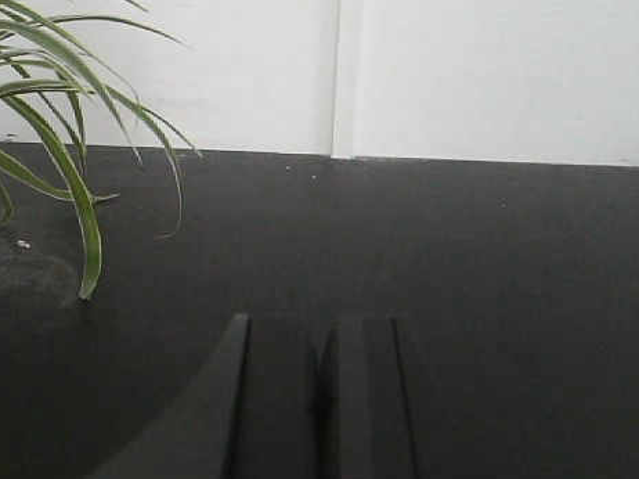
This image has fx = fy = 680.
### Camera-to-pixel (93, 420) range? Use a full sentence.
The estimated depth of pixel (93, 420) from the camera is 0.383 m.

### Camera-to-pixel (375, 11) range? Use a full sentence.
The estimated depth of pixel (375, 11) from the camera is 0.769 m.

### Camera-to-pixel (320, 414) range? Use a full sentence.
The estimated depth of pixel (320, 414) from the camera is 0.095 m.

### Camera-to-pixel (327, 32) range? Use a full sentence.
The estimated depth of pixel (327, 32) from the camera is 0.768 m.

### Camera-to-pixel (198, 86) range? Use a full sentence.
The estimated depth of pixel (198, 86) from the camera is 0.785 m.

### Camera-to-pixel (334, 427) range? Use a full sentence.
The estimated depth of pixel (334, 427) from the camera is 0.089 m.

